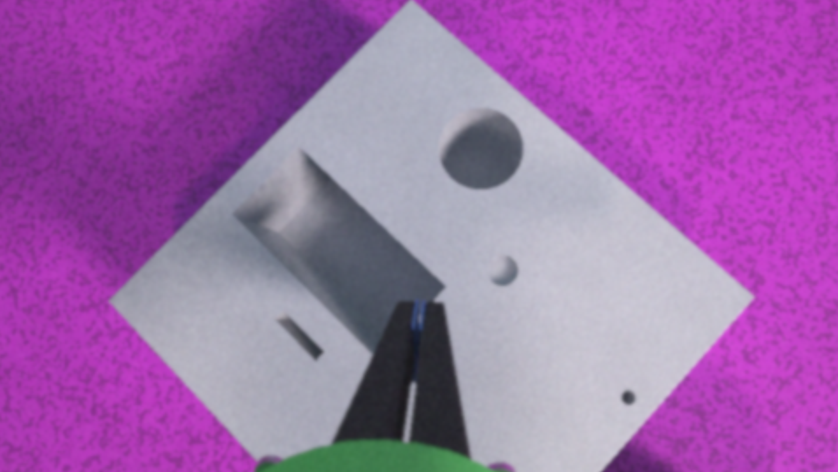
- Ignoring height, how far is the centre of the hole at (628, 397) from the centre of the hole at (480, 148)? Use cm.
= 9.9
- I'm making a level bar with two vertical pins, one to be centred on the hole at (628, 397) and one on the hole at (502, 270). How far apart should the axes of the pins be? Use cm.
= 5.9
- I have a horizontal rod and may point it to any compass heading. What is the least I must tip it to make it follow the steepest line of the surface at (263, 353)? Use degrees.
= 0
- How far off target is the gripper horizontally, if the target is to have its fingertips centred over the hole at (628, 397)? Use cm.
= 7.1
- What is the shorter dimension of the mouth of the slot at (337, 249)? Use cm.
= 3.4
